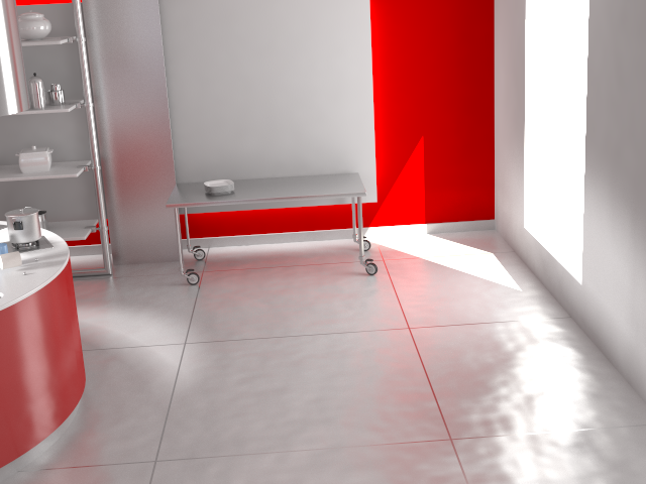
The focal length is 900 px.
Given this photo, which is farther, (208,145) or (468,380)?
(208,145)

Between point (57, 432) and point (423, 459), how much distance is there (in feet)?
6.40

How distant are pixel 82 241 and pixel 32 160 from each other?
117 centimetres

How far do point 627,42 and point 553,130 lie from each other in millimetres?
2199

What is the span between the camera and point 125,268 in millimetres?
7612

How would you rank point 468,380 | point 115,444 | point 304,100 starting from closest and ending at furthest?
point 115,444 → point 468,380 → point 304,100

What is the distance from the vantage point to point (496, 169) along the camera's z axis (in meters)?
7.97

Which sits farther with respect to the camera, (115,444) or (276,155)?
(276,155)

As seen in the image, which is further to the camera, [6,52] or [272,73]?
[272,73]

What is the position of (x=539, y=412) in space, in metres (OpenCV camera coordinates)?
(1.16, 0.92, 4.82)

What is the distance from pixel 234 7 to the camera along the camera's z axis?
721 cm

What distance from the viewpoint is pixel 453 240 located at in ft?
25.9

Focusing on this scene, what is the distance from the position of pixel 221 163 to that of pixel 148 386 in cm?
268

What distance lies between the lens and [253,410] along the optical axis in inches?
197

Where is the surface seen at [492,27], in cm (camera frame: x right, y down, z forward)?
(146, -185, 765)

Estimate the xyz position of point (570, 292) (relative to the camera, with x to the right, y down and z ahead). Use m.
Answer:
(1.67, 0.34, 6.04)

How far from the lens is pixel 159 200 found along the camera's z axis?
7571 millimetres

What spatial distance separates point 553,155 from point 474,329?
5.92 feet

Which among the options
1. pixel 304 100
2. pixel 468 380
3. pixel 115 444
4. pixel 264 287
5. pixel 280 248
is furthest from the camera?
pixel 280 248

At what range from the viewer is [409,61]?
7704 millimetres

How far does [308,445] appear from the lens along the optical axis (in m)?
4.62

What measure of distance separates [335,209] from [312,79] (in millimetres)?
1253

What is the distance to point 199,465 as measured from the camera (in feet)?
14.7
